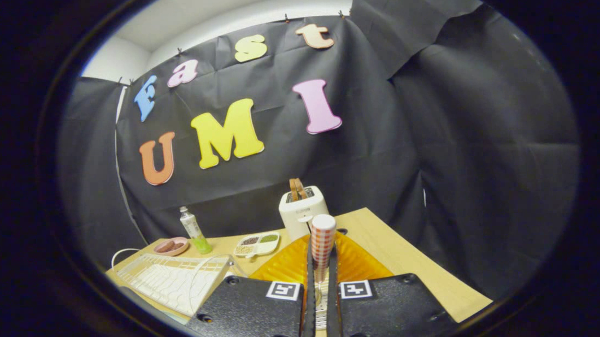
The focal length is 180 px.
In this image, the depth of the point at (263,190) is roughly 0.751 m.
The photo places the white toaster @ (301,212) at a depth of 0.408 m.
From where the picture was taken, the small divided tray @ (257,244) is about 0.531 m away.
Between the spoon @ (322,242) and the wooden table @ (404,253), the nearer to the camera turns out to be the spoon.
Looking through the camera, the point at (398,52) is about 0.507 m away.
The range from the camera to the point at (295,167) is 0.750 m.
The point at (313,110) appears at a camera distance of 0.747 m.
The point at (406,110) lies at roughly 0.666 m from the camera.
